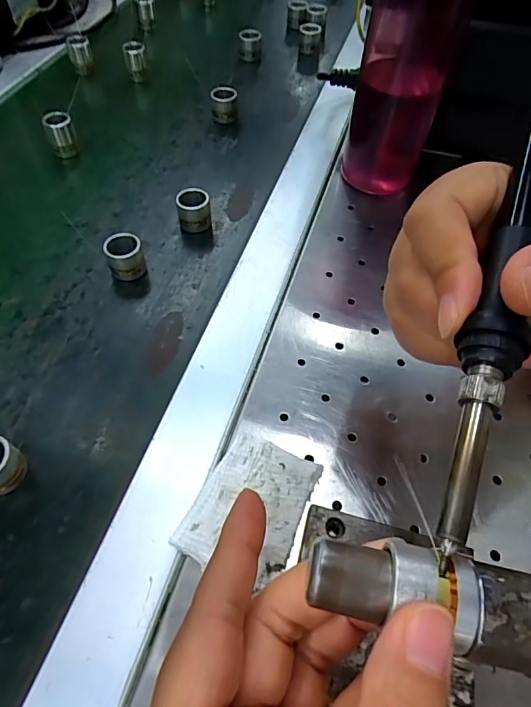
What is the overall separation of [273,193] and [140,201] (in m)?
0.108

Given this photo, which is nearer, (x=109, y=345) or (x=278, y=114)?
(x=109, y=345)

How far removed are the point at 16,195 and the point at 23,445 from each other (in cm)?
24.0

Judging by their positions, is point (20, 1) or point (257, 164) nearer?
point (257, 164)

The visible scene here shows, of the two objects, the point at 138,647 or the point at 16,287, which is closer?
the point at 138,647

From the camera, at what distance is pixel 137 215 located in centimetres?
35.8

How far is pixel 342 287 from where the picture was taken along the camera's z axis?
1.032ft

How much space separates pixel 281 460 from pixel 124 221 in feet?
0.754

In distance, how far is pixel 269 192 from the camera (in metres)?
0.374

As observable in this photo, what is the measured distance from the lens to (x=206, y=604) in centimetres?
13.8

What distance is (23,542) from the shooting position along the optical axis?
0.221m

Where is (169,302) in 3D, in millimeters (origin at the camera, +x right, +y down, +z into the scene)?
(-65, -35, 308)

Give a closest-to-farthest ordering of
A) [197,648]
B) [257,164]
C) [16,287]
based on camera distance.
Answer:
[197,648]
[16,287]
[257,164]

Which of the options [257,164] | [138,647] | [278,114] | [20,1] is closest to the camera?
[138,647]

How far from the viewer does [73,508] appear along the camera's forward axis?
9.04 inches

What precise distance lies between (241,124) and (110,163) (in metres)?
0.128

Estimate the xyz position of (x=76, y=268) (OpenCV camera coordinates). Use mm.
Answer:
(-134, -60, 323)

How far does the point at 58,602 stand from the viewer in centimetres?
20.8

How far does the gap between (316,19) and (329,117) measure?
24.5 centimetres

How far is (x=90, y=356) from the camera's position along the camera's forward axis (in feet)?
0.921

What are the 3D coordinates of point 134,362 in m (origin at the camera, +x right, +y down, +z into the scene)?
(-0.081, 0.005, 0.281)

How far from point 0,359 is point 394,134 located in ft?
1.044

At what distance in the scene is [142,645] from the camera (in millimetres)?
196
